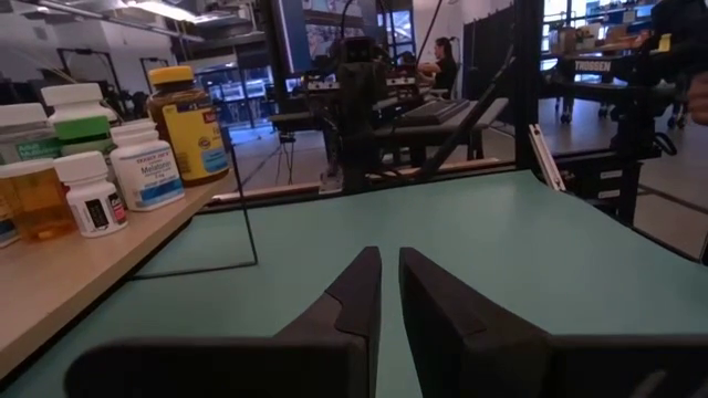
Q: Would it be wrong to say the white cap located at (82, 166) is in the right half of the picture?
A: yes
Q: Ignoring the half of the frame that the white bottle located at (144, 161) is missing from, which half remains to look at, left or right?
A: left
